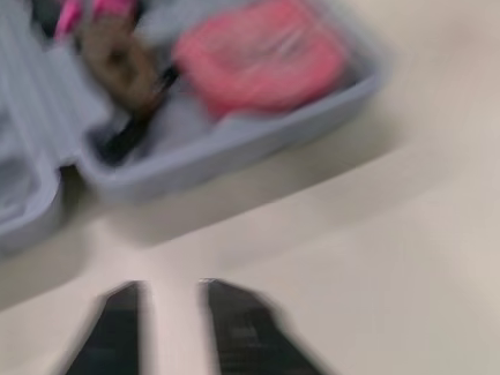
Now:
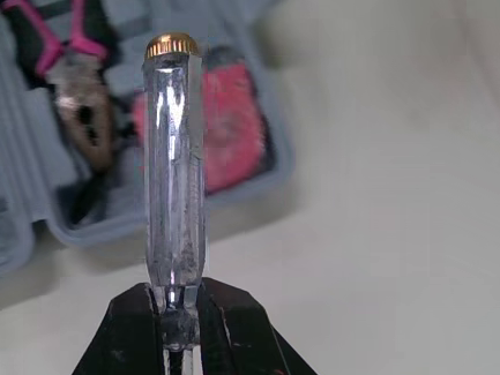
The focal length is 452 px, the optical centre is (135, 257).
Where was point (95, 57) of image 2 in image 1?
[123, 10]
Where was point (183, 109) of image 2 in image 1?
moved
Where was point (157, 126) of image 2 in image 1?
moved
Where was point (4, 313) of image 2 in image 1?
[14, 306]
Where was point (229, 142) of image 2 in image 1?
[301, 55]
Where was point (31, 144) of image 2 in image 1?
[52, 92]
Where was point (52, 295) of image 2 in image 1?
[85, 275]
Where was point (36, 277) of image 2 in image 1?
[61, 253]
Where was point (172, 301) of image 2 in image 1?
moved
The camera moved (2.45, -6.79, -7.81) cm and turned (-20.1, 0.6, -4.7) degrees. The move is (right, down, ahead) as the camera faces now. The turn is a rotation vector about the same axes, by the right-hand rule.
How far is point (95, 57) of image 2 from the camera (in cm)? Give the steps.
Match in image 1: (123, 10)
Lens distortion: small
With the camera's turn undone = (123, 10) rotated by (20.1, -0.6, 4.7) degrees = (148, -259)
Parallax in y = -259 − 57 = -316 px
Pixels from centre = -259 − 257 = -516 px
Depth = (focal length × move down − pixels from centre × move ahead) / parallax = (452 × (-6.79) − (-516) × (-7.81)) / (-316) = (-3069.08 − 4029.96) / (-316) = -7099.04 / (-316) = 22.5 cm
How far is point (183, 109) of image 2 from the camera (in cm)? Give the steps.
Match in image 1: it moved, so can't triangulate
Depth by eye ≈ 9.7 cm
